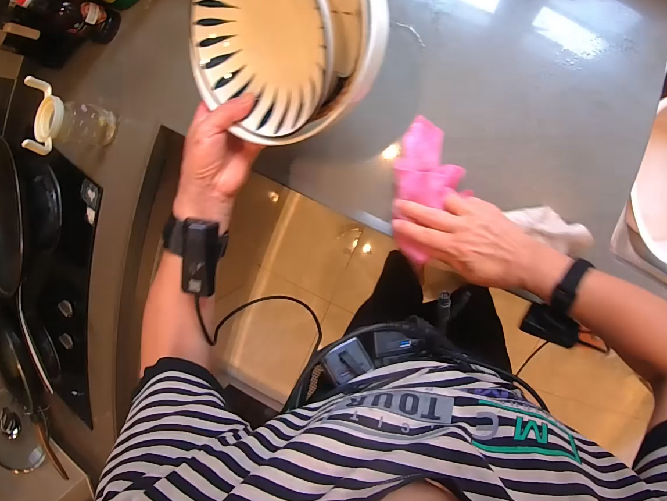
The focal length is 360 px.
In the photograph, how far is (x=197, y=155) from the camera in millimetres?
308

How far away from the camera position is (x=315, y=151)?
445 millimetres

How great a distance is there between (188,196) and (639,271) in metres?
0.595

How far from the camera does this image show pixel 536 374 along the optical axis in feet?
4.103

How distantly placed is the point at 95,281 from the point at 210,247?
478 mm

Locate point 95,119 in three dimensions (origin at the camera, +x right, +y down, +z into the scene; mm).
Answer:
(-401, -195, 461)

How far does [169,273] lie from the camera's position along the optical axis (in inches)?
12.86

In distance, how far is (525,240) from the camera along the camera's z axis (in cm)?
34.0

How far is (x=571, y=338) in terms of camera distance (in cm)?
31.6

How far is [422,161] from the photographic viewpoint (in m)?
0.397

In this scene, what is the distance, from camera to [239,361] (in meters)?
1.497

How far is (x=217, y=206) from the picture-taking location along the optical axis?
338 millimetres

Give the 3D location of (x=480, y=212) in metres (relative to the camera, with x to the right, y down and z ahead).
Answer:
(0.159, -0.040, 0.363)

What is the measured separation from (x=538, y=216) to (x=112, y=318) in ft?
2.437

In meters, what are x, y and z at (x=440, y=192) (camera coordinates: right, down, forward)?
(0.120, -0.065, 0.385)
